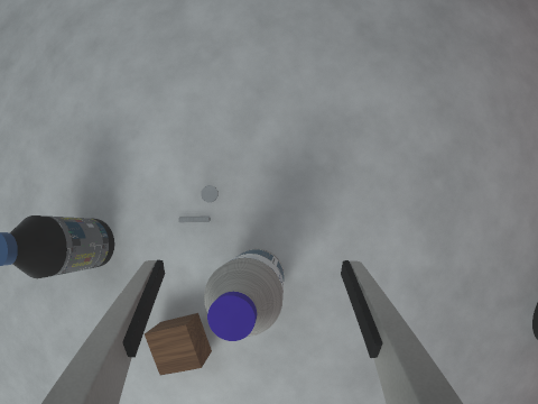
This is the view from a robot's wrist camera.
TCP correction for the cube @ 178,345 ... 3 inches left / 8 inches down.
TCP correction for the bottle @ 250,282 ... 0 inches left / 3 inches down.
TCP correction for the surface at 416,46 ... 9 inches right / 4 inches up.
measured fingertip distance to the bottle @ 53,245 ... 10 inches.
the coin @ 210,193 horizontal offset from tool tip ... 2 inches left.
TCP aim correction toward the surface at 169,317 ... 4 inches left / 9 inches down.
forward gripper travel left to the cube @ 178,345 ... 6 inches.
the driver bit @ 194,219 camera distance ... 15 inches.
